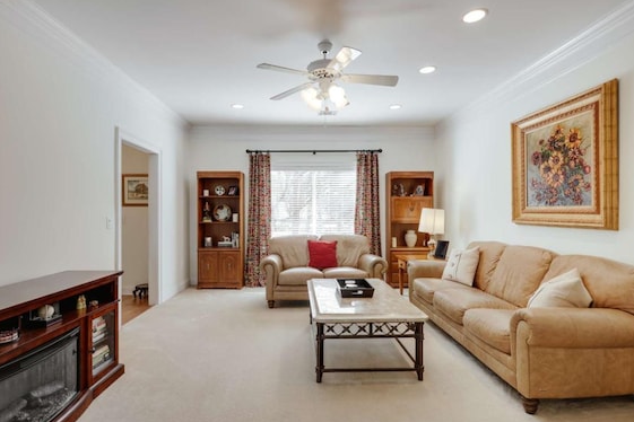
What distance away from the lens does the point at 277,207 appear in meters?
6.18

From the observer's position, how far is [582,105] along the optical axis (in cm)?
304

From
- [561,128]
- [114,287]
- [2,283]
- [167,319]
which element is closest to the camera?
[2,283]

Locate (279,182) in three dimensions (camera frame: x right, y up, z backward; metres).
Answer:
(-0.66, 0.50, -6.19)

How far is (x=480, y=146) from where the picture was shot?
4771mm

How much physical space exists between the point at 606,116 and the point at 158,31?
141 inches

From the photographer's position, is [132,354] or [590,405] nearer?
[590,405]

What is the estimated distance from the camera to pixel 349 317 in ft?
8.63

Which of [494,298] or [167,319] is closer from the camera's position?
[494,298]

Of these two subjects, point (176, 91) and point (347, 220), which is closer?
point (176, 91)

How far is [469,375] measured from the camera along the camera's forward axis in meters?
2.81

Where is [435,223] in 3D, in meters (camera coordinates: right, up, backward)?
(1.77, -0.20, -5.39)

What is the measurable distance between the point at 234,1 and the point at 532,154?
316 centimetres

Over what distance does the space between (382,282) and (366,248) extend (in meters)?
1.54

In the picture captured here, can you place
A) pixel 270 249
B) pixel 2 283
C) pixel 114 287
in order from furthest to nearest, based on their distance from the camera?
pixel 270 249
pixel 114 287
pixel 2 283

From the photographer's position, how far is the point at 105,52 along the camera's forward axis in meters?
3.22

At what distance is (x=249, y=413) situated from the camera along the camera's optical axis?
2.22 metres

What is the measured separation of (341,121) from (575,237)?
365 cm

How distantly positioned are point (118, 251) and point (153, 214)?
120 cm

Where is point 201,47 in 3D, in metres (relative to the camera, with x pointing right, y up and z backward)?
(-1.03, 1.45, -3.16)

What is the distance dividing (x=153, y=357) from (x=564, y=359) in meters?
3.11

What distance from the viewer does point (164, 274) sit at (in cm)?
497

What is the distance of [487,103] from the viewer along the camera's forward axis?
15.0 ft
